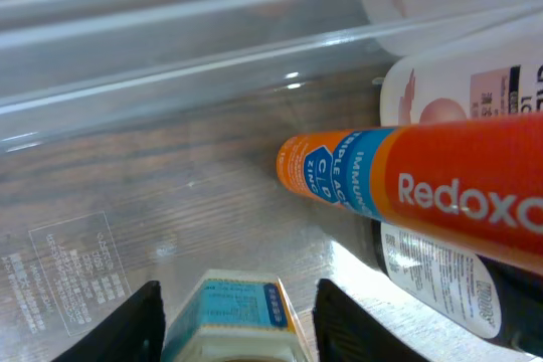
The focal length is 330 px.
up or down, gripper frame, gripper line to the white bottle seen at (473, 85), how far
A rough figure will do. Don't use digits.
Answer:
Up by five centimetres.
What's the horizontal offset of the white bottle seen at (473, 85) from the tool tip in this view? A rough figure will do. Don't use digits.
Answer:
Right by eight centimetres.
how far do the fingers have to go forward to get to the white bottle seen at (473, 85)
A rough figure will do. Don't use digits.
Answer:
Five centimetres.
